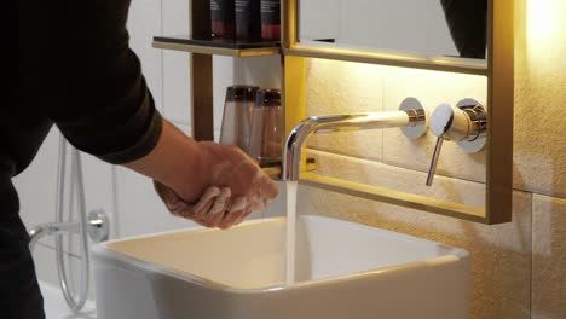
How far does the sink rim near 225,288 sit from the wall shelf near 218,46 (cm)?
55.2 cm
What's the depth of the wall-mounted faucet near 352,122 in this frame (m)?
2.297 m
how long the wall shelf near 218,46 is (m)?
0.191 m
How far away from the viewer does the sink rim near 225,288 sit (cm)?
209.1 cm
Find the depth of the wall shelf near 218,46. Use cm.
253.3 cm
